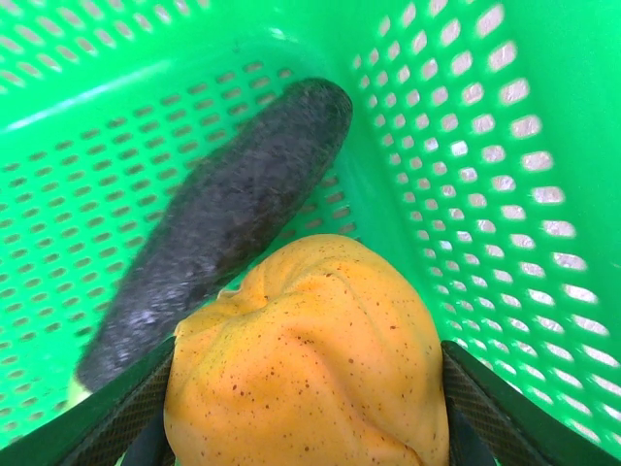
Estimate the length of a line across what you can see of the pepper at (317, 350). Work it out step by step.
Real span ≈ 6.1 cm
Edges: (174, 350), (441, 350)
Apparent span = 441 - 174 = 267 px
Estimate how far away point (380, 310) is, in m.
0.083
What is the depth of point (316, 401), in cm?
7.2
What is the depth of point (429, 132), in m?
0.109
